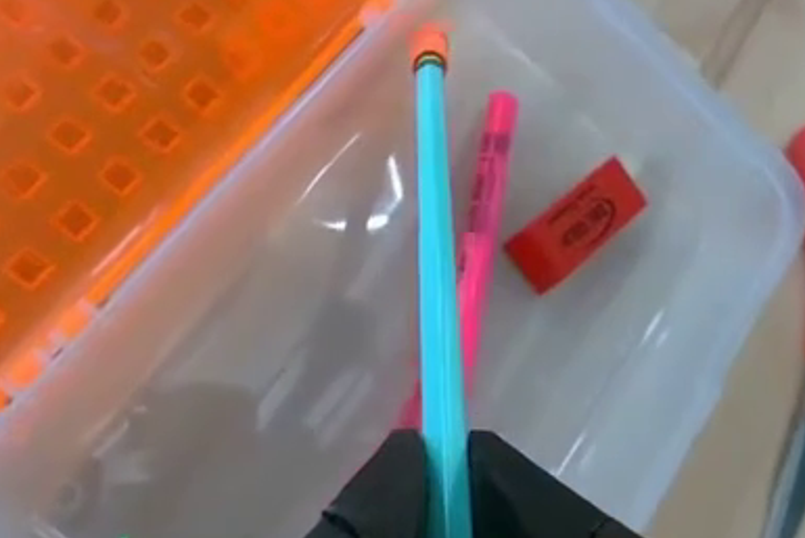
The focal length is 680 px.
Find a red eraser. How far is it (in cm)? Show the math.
Pixel: (601, 206)
Endpoints: (558, 202), (596, 249)
Span in pixels = √((596 - 558)² + (249 - 202)²) = 60 px
Physical span ≈ 1.9 cm
Distance from the camera = focal length · physical span / span in pixels = 680 · 1.9 / 60 = 21.5 cm
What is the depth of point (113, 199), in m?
0.188
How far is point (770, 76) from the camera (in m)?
0.258
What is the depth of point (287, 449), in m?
0.196
